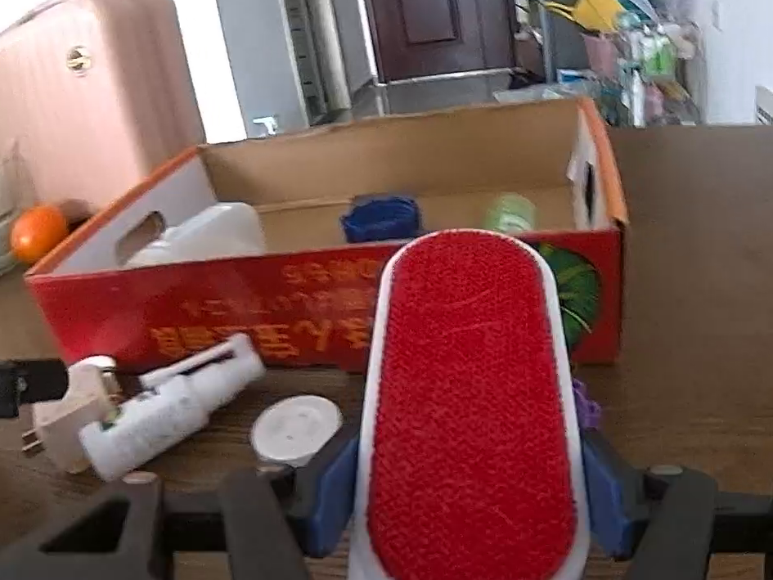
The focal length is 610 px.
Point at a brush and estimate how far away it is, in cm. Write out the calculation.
Position in the image: (476, 427)
Edge pixels: (363, 414), (579, 430)
Apparent span = √((579 − 363)² + (430 − 414)²) = 217 px
True span ≈ 4.7 cm
Depth = focal length × true span ÷ apparent span = 610 × 4.7 ÷ 217 = 13.2 cm
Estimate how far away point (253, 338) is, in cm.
28.6
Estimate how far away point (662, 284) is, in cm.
32.8
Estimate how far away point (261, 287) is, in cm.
26.6
